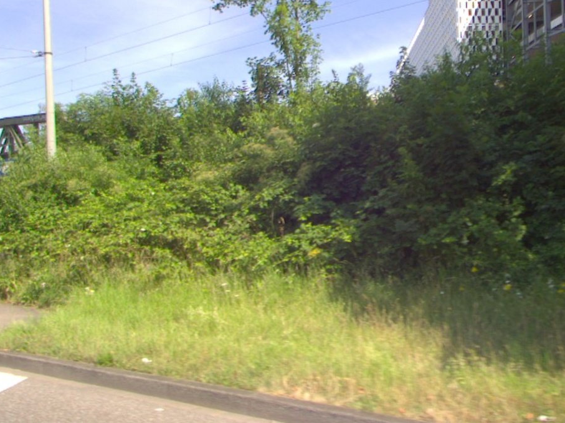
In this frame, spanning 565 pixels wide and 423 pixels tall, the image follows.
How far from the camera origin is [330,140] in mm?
13029

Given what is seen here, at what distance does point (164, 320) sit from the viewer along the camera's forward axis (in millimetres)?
9837

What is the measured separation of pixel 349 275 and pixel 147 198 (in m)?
7.18

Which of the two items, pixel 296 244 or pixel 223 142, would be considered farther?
pixel 223 142

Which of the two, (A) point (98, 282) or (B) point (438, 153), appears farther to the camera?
(A) point (98, 282)

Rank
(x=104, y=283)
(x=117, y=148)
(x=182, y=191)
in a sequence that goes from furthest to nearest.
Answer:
(x=117, y=148) > (x=182, y=191) > (x=104, y=283)

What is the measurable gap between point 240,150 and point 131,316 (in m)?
5.67

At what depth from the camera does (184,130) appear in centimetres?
1922

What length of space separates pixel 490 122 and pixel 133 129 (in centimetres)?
1396

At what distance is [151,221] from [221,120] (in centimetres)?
911

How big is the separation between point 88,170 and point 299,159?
666cm

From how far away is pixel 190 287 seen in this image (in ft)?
35.7

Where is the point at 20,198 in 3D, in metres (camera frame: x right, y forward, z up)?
(-6.48, 15.90, 0.30)

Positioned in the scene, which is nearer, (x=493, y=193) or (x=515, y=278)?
(x=515, y=278)

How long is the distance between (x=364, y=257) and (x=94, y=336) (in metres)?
4.30

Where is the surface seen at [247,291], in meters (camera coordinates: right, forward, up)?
(-0.57, 10.21, -1.28)

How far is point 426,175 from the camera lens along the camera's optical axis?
35.6ft

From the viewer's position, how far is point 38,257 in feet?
48.7

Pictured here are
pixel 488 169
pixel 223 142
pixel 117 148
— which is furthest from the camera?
pixel 117 148

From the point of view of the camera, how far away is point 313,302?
29.5 feet

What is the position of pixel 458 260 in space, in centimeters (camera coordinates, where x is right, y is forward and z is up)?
(273, 922, -72)

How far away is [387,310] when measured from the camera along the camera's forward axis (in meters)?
8.32

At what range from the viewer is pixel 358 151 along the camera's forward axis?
11905 mm
